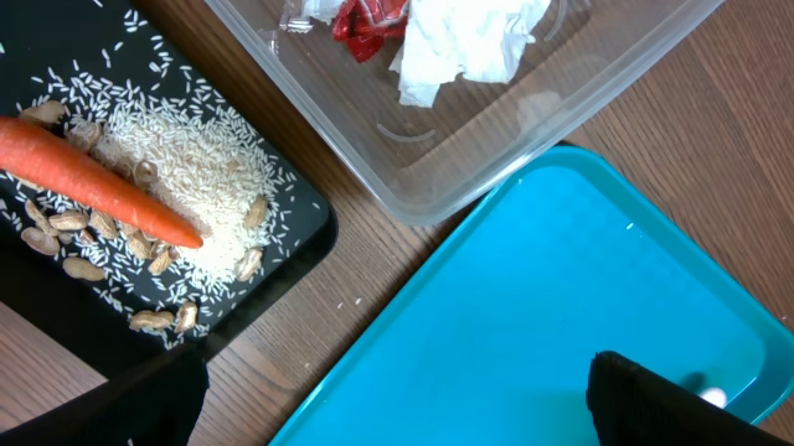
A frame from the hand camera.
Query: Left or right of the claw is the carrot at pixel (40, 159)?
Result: left
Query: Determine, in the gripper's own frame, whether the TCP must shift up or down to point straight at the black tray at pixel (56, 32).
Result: up
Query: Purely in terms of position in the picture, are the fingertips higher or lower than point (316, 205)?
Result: lower
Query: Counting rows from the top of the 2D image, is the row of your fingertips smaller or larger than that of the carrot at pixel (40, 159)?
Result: larger
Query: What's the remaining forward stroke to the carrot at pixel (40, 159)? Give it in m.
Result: 0.148 m
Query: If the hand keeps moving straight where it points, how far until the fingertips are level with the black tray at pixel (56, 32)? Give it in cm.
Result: 19.1 cm
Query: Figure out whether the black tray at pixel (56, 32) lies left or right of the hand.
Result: left
